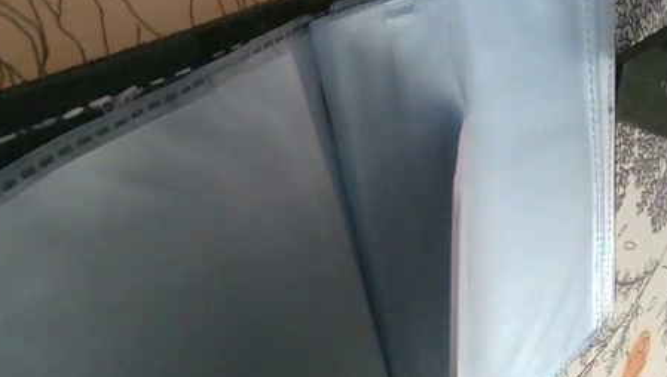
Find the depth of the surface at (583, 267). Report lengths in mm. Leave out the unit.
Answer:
141
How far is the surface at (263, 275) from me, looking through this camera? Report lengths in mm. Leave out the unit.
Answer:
90
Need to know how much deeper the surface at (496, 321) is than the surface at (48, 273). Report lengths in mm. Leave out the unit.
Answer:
49
